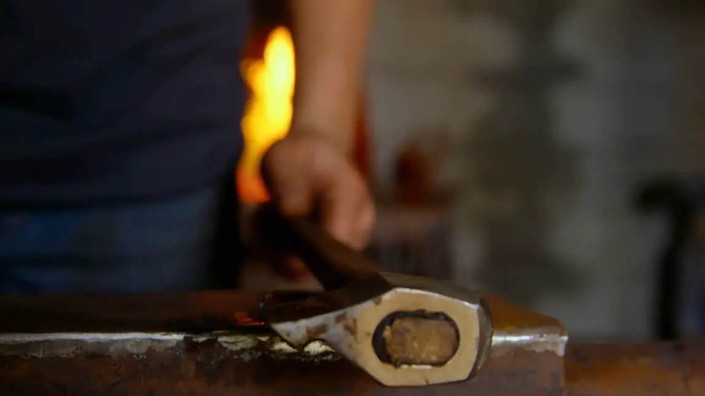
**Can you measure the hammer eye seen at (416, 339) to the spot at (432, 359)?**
Approx. 1.1 cm.

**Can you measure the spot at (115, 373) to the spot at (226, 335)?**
Approx. 5.1 cm.

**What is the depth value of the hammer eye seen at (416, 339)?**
Approx. 37.4 cm.

